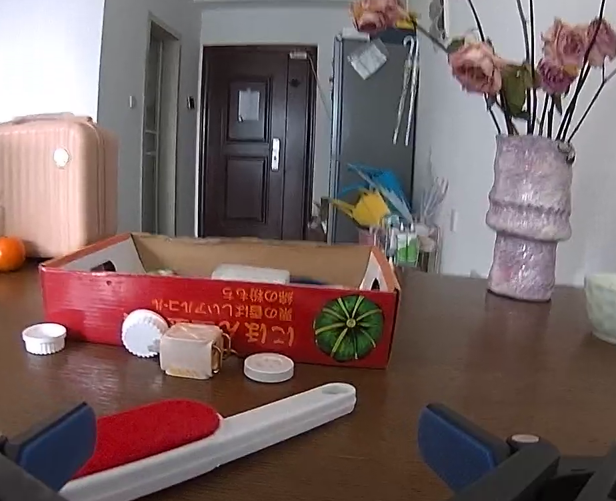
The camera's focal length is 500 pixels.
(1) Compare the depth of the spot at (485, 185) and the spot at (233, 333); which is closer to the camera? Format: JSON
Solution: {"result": "spot at (233, 333)"}
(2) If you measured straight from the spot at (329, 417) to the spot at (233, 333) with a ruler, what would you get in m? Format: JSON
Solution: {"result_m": 0.13}
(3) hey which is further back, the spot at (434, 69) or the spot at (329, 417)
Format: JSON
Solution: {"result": "spot at (434, 69)"}
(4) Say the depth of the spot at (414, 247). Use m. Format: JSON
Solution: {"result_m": 2.15}
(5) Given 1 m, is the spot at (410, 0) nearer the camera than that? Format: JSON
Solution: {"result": false}
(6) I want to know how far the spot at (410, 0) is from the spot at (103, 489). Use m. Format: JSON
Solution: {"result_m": 3.87}
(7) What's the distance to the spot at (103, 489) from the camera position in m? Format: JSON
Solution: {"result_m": 0.20}
